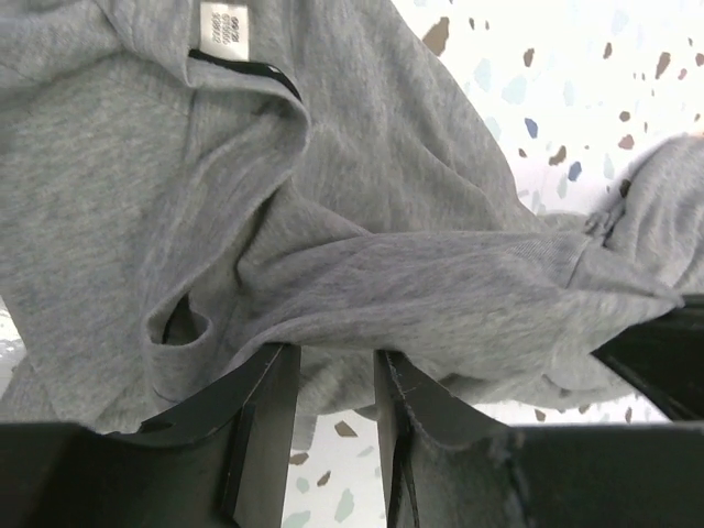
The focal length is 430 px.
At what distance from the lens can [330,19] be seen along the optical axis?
0.577 ft

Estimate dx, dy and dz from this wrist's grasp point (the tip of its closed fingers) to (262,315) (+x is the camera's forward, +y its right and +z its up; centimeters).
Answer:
(1.2, -2.8, 0.7)

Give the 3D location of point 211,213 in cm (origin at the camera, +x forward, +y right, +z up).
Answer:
(16.8, -5.8, 2.1)

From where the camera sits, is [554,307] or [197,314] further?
[197,314]

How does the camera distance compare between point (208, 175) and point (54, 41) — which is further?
point (208, 175)

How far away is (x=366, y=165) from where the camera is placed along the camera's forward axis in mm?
196

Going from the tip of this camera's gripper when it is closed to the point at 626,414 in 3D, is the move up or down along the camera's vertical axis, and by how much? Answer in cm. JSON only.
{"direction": "down", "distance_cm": 11.9}

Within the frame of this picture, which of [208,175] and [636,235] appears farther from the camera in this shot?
[636,235]

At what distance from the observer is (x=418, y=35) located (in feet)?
0.740

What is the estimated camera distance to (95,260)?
172mm

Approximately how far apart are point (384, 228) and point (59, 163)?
135 millimetres

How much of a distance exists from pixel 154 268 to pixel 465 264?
0.119 meters

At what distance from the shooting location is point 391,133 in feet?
0.687

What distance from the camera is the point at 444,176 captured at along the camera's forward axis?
0.223 m

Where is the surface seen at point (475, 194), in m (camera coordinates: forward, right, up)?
(0.229, 0.062, 0.039)

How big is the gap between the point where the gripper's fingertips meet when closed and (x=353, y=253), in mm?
32

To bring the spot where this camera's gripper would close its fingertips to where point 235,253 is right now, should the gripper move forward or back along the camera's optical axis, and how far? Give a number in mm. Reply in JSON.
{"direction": "forward", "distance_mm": 22}

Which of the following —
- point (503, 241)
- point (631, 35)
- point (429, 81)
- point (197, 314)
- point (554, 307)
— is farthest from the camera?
point (631, 35)

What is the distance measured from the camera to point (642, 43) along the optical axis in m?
0.320

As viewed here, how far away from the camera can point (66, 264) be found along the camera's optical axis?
167 mm

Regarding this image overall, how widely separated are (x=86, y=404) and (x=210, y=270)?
7.4cm

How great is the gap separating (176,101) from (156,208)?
0.045 metres

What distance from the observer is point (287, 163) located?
0.168 meters

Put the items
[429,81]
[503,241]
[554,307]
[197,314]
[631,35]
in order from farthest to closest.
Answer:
[631,35] > [429,81] > [197,314] > [503,241] > [554,307]

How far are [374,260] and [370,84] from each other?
0.290 ft

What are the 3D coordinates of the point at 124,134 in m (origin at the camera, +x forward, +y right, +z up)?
(0.169, -0.093, 0.053)

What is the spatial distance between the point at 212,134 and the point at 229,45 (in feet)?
0.115
